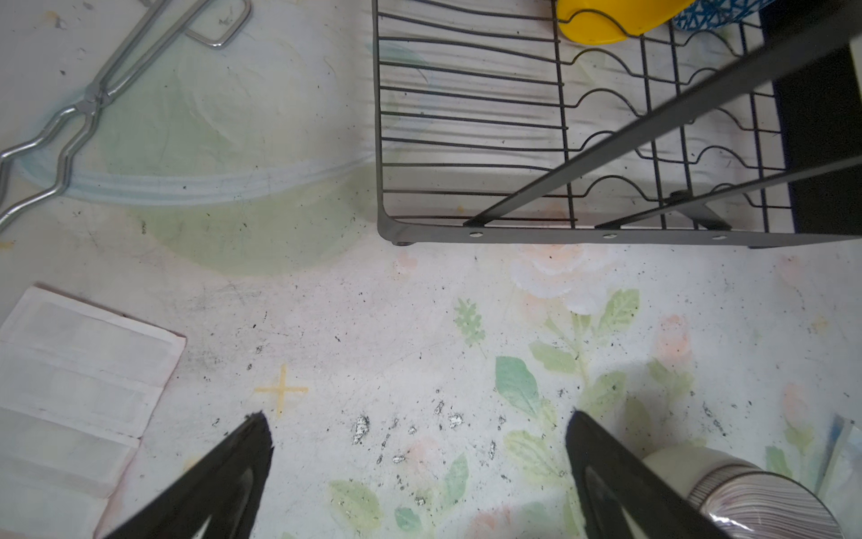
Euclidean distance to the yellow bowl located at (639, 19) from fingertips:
35 cm
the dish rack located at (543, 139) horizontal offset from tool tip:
right 11 cm
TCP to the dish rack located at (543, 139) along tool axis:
22 cm
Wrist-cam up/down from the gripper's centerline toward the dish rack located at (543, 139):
up
